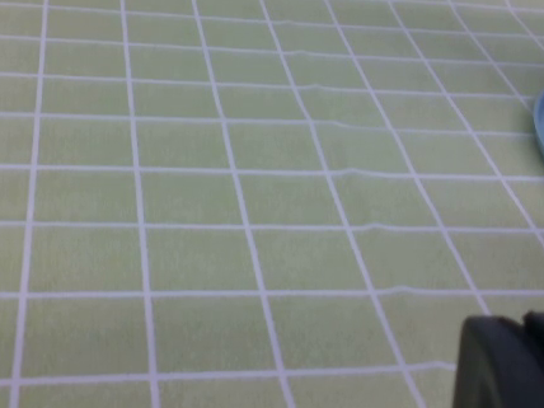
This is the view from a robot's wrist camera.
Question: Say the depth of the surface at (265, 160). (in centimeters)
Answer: 41.7 centimeters.

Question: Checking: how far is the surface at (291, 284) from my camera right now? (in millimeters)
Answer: 351 millimeters.

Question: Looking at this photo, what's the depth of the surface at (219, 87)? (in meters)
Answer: 0.468 meters.

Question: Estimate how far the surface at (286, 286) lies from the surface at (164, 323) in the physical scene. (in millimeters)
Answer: 60 millimeters.

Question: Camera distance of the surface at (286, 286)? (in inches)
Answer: 13.7 inches.

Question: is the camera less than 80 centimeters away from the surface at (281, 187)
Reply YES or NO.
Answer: YES.

